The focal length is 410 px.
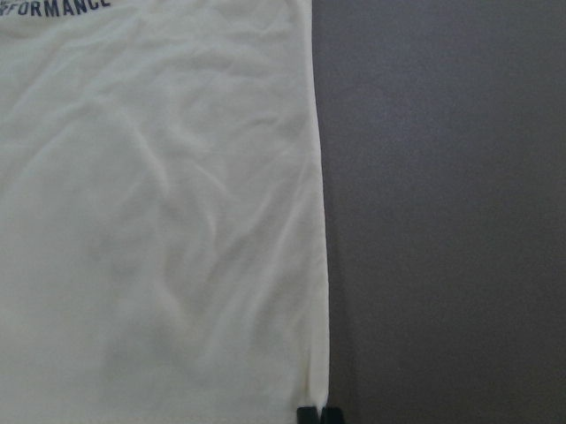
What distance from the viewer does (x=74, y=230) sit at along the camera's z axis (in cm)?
18.7

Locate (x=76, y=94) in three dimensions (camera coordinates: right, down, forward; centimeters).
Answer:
(-10.9, -6.1, 21.5)

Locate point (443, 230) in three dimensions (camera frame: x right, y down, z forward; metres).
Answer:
(0.074, 0.009, 0.189)

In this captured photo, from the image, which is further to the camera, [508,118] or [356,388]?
[508,118]

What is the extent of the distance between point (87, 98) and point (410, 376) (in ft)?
0.674

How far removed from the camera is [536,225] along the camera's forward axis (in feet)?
0.623

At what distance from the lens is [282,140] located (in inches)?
8.11

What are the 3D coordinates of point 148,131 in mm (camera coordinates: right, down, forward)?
(-69, -41, 208)

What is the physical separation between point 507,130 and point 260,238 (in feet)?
0.455

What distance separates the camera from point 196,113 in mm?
213

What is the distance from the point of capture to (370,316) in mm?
174

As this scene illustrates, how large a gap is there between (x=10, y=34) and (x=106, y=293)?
167 millimetres

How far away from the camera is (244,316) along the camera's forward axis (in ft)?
0.564

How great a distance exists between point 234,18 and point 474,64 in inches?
5.46

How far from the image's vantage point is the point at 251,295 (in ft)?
0.575

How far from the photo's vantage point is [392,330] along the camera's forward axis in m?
0.172

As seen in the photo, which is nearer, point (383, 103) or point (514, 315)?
point (514, 315)

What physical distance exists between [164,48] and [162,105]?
0.132ft

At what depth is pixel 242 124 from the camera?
0.211 meters

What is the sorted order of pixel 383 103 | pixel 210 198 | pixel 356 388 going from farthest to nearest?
1. pixel 383 103
2. pixel 210 198
3. pixel 356 388

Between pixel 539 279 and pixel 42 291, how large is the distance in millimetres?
217

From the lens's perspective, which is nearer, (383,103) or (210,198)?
(210,198)

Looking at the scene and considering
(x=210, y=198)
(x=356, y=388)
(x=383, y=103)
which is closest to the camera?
(x=356, y=388)
